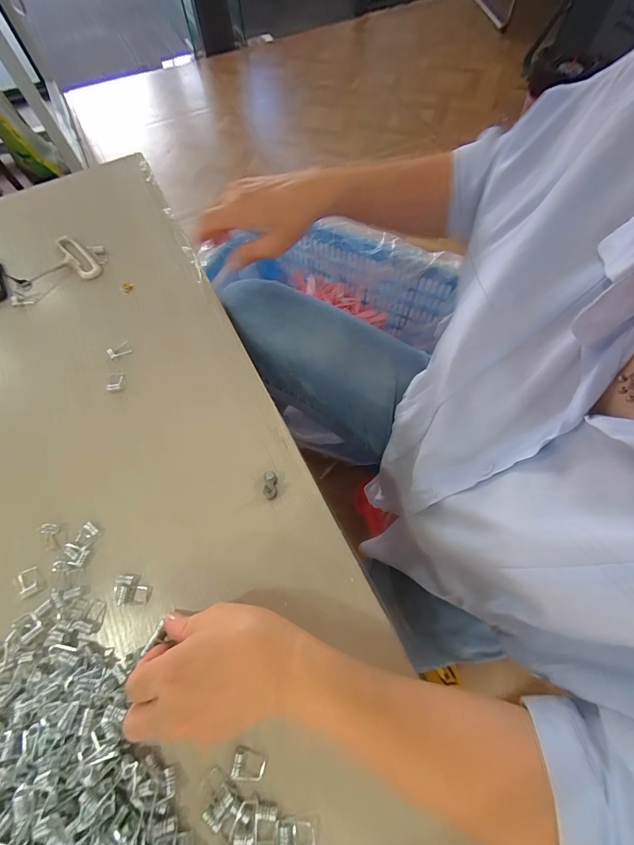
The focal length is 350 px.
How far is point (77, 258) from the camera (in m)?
0.421
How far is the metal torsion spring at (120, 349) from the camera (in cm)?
37.6
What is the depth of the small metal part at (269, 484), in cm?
31.1
